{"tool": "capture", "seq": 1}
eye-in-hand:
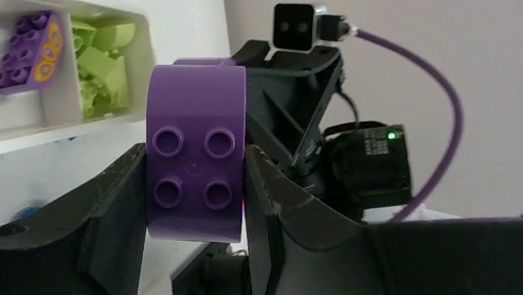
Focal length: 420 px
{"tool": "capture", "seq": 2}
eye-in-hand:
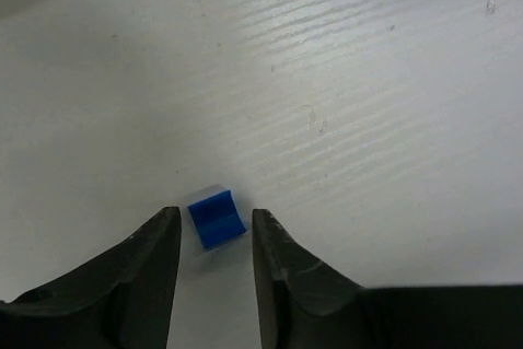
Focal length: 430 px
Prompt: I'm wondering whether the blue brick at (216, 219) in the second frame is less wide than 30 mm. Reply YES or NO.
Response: YES

